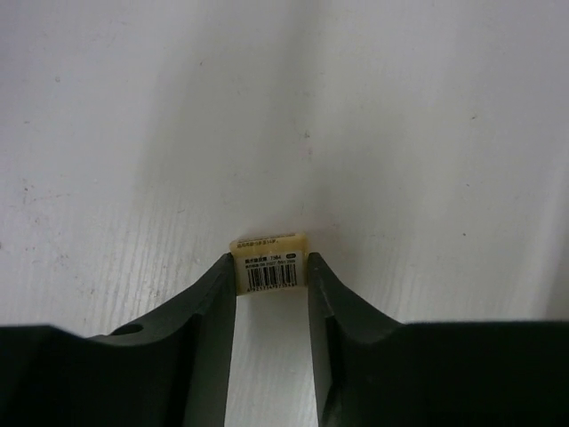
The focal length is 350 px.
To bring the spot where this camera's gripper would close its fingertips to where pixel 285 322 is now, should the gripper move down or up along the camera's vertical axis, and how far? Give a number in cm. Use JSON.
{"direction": "down", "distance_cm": 2.8}

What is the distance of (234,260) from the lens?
140 mm

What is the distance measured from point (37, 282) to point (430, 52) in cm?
20.1

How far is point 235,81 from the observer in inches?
5.95

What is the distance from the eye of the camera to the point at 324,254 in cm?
15.3

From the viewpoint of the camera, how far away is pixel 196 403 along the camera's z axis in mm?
81

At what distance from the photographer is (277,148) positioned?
0.152 meters

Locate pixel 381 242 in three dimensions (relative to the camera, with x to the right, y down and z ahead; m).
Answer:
(0.041, 0.011, 0.151)

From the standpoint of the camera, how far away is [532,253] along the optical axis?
0.487 feet

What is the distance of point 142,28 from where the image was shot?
0.152 metres

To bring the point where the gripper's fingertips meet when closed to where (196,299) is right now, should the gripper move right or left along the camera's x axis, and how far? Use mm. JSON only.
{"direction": "left", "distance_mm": 19}

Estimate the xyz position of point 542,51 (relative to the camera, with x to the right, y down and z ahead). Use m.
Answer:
(0.107, -0.069, 0.145)

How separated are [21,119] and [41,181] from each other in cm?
2.9

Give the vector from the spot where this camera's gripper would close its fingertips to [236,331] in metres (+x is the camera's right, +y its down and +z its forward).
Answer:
(-0.017, 0.032, 0.007)

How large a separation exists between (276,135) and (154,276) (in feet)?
0.270

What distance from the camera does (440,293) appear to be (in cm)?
15.1

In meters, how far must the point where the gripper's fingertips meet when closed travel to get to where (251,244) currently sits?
0.014

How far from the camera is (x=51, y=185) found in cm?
15.7

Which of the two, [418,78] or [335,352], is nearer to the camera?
[335,352]

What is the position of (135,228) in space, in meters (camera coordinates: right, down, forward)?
(-0.067, 0.005, 0.156)

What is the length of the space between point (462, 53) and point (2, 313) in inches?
9.23

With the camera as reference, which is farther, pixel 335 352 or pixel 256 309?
pixel 256 309

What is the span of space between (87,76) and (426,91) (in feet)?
0.484

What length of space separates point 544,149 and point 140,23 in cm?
18.2

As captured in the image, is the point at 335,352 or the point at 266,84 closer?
the point at 335,352
